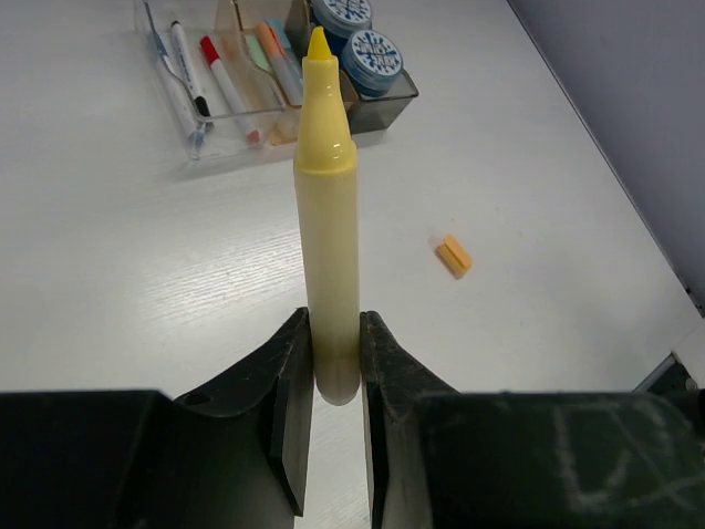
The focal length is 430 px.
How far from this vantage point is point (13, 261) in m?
0.305

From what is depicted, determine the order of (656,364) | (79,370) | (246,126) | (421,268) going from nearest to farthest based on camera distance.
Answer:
(79,370) < (246,126) < (421,268) < (656,364)

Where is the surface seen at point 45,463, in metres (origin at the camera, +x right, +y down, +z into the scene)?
(-0.023, 0.015, 0.032)

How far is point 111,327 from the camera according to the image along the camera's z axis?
0.316 meters

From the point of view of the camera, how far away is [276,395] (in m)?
0.079

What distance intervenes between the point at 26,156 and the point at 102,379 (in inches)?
7.27

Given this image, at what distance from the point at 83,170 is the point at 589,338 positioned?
1.882ft

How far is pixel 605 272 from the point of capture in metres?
0.603

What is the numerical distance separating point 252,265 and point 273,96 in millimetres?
175

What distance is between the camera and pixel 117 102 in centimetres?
38.5

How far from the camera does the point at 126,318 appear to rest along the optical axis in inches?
12.68

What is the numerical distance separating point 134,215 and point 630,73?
781mm

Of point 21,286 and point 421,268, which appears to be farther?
point 421,268

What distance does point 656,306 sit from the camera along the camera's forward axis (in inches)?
24.64

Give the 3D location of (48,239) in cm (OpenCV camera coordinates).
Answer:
(-22.6, -1.8, 32.0)

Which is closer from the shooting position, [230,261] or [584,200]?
[230,261]

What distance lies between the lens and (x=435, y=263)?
18.63 inches
